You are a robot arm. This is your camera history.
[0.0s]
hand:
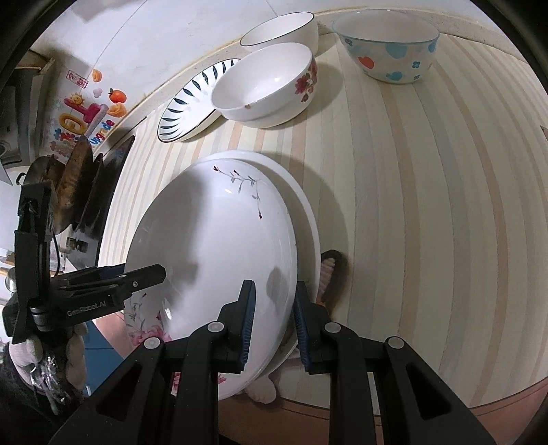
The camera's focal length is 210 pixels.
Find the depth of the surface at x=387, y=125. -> ~153 millimetres.
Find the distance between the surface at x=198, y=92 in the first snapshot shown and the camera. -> ~313 millimetres.
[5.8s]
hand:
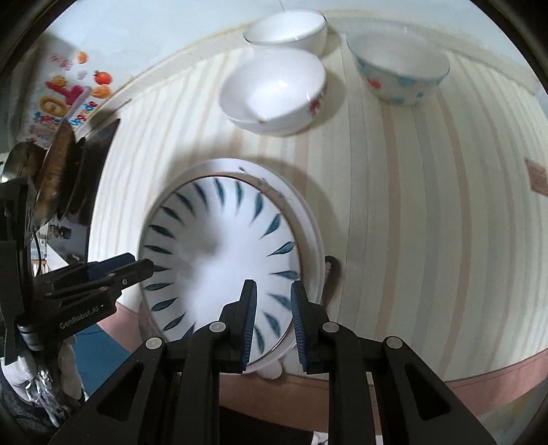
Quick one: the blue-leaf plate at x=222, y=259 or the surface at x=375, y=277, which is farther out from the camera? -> The blue-leaf plate at x=222, y=259.
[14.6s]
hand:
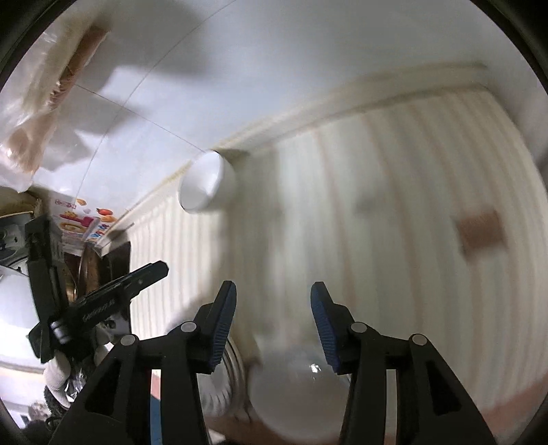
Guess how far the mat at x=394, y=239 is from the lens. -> ~219 millimetres.
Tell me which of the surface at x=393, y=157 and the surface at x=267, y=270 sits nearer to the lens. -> The surface at x=393, y=157.
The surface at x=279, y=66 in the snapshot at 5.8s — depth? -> ~203 millimetres.
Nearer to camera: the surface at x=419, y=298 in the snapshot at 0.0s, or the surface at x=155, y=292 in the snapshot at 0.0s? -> The surface at x=419, y=298 in the snapshot at 0.0s.
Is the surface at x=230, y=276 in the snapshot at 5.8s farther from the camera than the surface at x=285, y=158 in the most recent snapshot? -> No.
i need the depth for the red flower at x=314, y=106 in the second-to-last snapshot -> ~179 millimetres.
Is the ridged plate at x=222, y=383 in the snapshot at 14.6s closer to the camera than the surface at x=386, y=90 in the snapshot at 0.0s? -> No.
